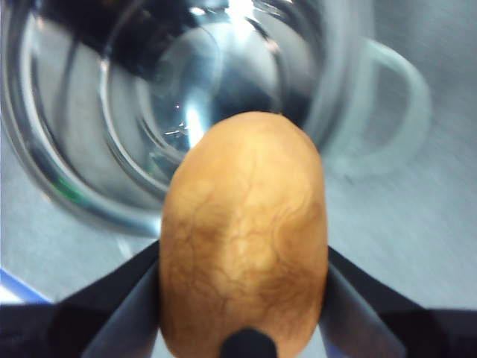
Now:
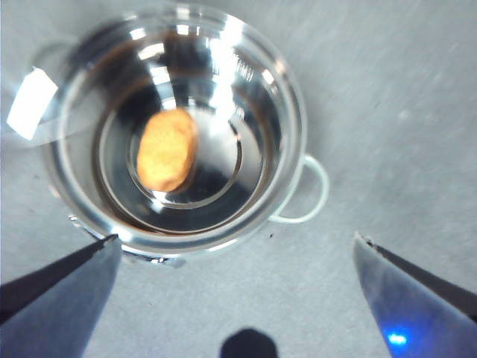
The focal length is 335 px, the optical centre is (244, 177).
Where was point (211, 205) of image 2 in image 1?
hidden
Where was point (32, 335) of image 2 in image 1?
on the gripper
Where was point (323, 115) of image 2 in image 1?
out of view
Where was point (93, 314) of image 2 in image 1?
on the gripper
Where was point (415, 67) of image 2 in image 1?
out of view
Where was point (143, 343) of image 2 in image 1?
hidden
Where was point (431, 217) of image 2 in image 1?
out of view
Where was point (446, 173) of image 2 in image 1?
out of view
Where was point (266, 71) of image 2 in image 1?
out of view
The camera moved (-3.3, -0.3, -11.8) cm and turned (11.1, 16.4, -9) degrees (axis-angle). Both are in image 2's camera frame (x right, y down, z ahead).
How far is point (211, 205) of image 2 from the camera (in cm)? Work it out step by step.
In image 1: hidden, so can't triangulate
Depth by eye: about 41.3 cm
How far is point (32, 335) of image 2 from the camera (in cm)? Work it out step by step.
In image 1: it moves with the camera, so can't triangulate
Depth by eye: about 7.5 cm
